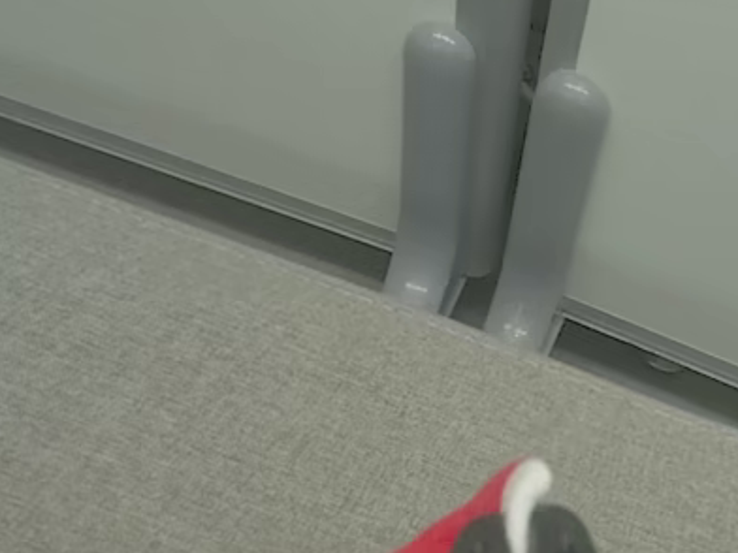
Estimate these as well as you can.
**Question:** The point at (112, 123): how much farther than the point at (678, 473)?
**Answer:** approximately 46.3cm

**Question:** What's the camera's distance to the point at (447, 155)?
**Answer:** approximately 53.0cm

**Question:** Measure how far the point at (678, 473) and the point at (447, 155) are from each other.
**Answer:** approximately 34.6cm

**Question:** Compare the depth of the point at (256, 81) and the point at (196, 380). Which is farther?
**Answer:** the point at (256, 81)

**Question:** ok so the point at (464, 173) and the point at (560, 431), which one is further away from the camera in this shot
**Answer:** the point at (464, 173)

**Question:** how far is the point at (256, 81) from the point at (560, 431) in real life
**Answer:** approximately 40.7cm

